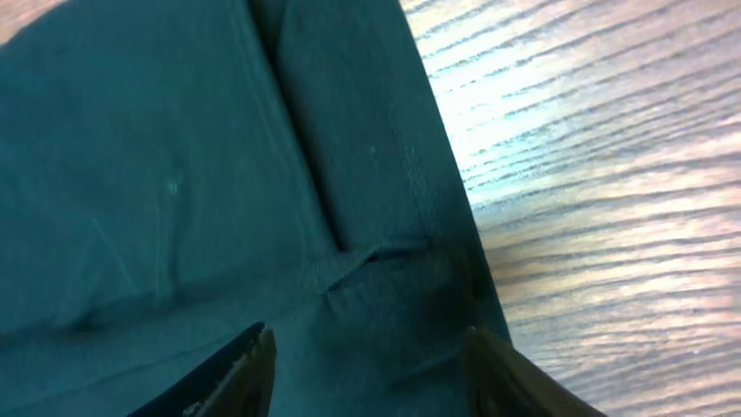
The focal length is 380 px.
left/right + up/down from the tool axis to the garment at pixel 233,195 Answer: Left by 0.059 meters; up by 0.008 meters
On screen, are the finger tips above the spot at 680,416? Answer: Yes
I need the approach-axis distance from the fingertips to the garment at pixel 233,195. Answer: About 0.079 meters
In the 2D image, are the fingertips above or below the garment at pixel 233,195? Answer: Below
